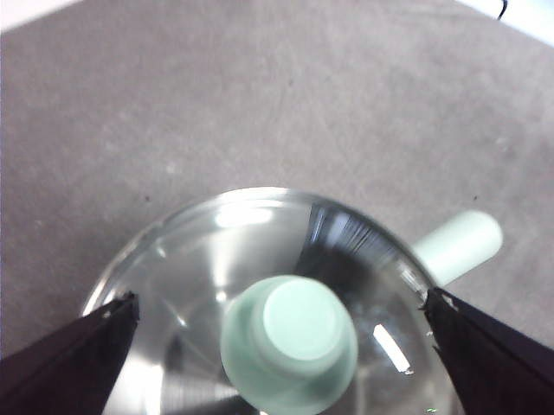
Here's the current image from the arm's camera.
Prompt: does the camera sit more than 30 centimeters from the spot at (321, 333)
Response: No

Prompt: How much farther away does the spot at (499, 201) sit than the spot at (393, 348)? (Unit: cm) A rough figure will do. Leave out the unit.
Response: 23

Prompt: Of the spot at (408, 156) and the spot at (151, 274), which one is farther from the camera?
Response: spot at (408, 156)

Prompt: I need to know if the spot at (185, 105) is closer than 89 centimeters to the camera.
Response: Yes

